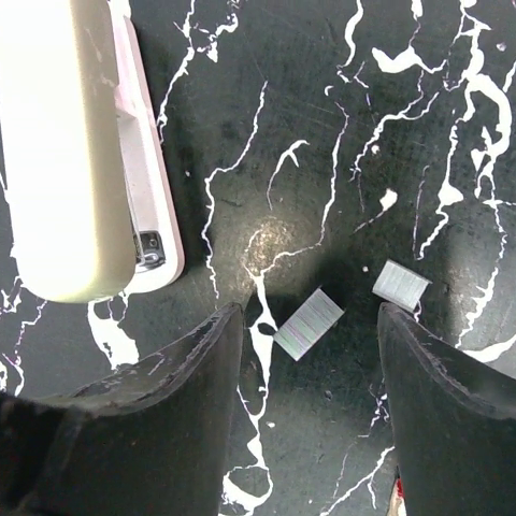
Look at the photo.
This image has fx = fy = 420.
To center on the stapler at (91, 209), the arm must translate left.
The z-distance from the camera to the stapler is 11.5 cm.
